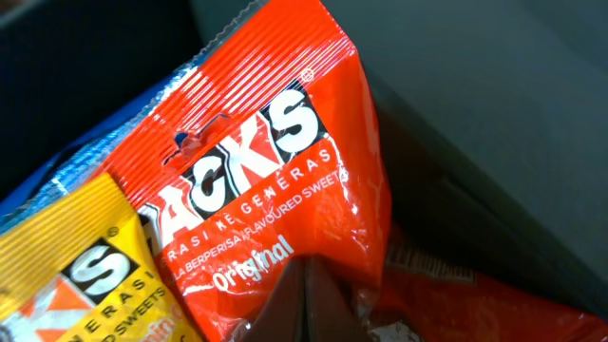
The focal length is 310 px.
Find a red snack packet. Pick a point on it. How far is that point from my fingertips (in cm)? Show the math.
Where the fingertips would meet: at (300, 282), depth: about 9.5 cm
Red snack packet: at (262, 193), depth: about 9.1 cm
Forward = object depth - fingertip depth = 9.1 - 9.5 = -0.4 cm
Right of the fingertips: about -1.1 cm
Down from the fingertips: about -2.8 cm
Straight-line distance = sqrt(forward^2 + right^2 + down^2) = sqrt((-0.4)^2 + (-1.1)^2 + (-2.8)^2) = 3.0 cm
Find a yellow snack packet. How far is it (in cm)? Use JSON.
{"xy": [85, 294], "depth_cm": 9.4}
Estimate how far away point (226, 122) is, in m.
0.09
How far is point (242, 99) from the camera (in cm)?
9.3
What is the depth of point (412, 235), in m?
0.14
